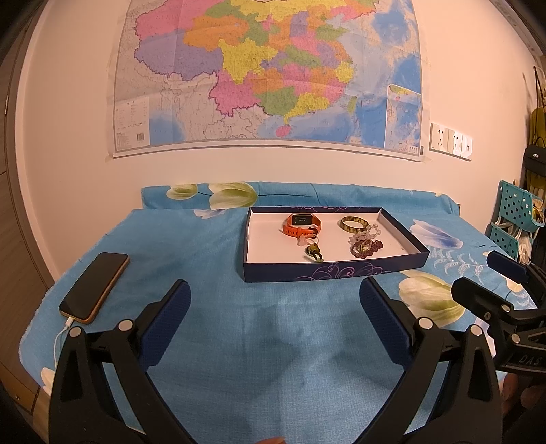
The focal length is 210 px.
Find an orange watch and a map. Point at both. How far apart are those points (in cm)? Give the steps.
Orange watch: at (289, 229), depth ≈ 37.4 cm
Map: at (217, 73), depth ≈ 40.4 cm
Difference across the image ≈ 40.6 cm
Depth difference = 40.4 - 37.4 = 3.0 cm
Total distance = √(difference across the image² + depth difference²) = √(40.6² + 3.0²) = 40.7 cm
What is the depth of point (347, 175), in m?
0.527
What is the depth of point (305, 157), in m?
0.506
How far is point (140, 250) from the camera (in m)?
0.311
